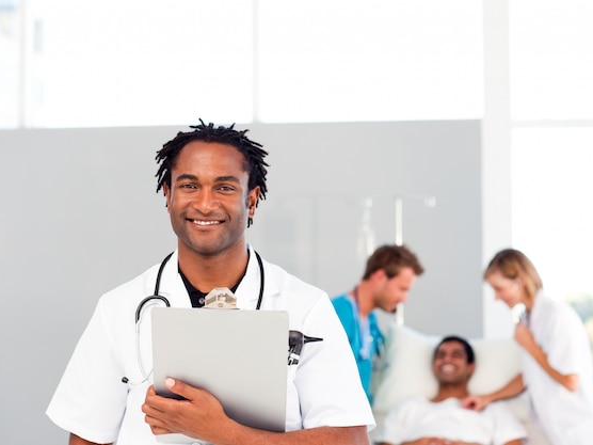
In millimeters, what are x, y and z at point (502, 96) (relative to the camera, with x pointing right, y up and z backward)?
(1043, 636, -4664)

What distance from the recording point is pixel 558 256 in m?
4.65

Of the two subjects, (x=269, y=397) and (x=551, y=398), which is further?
(x=551, y=398)

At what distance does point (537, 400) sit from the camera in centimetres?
349

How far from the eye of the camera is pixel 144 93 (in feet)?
16.3

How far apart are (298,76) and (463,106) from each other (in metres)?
0.87

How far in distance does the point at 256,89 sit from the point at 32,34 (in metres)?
1.31

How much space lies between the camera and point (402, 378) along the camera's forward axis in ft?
12.5

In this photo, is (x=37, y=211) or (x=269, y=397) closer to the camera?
(x=269, y=397)

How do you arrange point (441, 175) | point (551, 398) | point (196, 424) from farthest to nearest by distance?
point (441, 175) → point (551, 398) → point (196, 424)

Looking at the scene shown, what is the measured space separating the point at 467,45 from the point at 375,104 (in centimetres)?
55

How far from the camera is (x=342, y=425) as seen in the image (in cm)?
143

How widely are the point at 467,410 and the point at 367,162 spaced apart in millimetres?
1498

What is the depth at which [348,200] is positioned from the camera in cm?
465

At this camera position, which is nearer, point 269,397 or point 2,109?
point 269,397

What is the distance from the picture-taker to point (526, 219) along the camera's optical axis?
4.66m

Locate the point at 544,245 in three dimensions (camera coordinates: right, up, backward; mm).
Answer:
(1251, -118, -4656)

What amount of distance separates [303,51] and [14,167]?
1664 millimetres

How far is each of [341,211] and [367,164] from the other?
0.27 metres

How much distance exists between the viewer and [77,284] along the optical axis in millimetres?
4836

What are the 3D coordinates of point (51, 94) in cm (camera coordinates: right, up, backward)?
(-134, 70, -506)

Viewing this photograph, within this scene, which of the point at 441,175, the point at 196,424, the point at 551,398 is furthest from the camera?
the point at 441,175

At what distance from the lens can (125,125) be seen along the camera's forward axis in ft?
16.3
